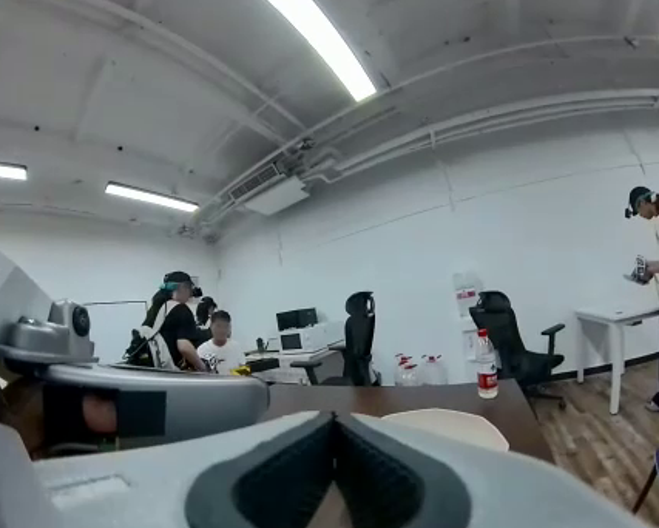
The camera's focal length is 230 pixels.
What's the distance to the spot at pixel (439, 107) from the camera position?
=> 263.5 cm
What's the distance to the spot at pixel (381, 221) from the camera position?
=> 314.8 cm
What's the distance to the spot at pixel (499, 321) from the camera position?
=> 158.4 cm
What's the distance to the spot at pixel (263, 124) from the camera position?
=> 258.6 cm
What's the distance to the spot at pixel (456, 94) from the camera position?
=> 249.5 cm
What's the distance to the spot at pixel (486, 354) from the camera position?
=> 65.1 cm
